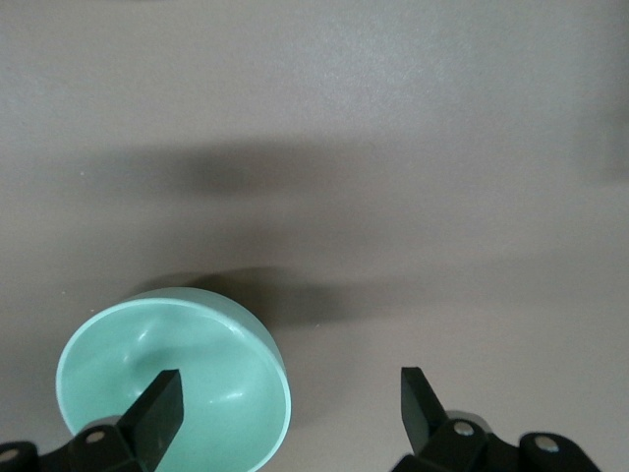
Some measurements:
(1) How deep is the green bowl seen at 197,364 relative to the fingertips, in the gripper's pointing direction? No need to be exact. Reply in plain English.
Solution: Only counting the approach direction, the green bowl seen at 197,364 is forward of the fingertip plane by 94 mm.
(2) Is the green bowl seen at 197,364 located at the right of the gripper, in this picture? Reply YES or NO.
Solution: NO
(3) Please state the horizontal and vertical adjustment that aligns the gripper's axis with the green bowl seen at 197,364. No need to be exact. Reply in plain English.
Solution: To line the gripper up with the green bowl seen at 197,364 in its own frame, it should move 71 mm left and 38 mm down.
